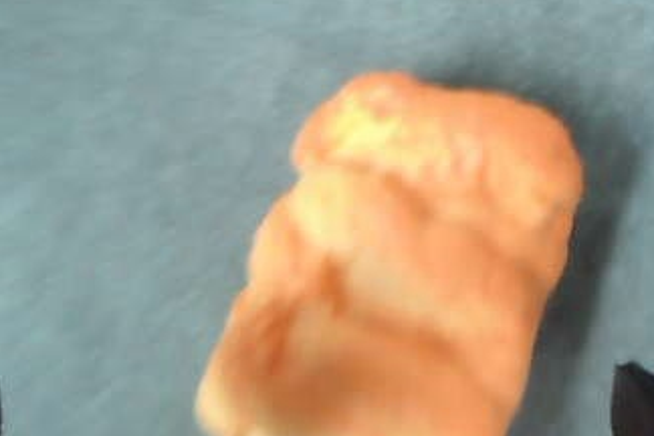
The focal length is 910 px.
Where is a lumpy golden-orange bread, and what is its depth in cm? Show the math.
Position in the image: (362, 384)
Edges: (220, 337), (512, 418)
Size in the image = √((512 - 220)² + (418 - 337)²) = 303 px
True size ≈ 5.5 cm
Distance from the camera = focal length · true size / size in the image = 910 · 5.5 / 303 = 16.5 cm
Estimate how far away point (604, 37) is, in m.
0.195
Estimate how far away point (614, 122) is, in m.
0.191
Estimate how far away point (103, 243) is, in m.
0.214
